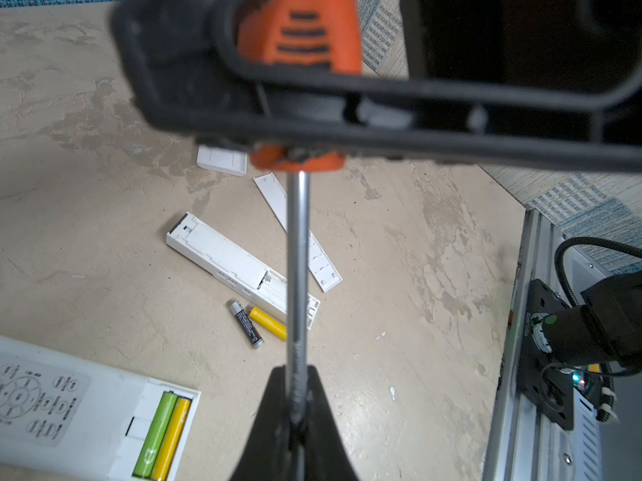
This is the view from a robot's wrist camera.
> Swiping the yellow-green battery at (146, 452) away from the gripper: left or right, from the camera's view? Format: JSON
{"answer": "left"}
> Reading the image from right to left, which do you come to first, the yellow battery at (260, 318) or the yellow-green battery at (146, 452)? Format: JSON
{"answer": "the yellow battery"}
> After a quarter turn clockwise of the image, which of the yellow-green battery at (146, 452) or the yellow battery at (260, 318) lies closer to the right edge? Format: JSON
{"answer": "the yellow battery"}
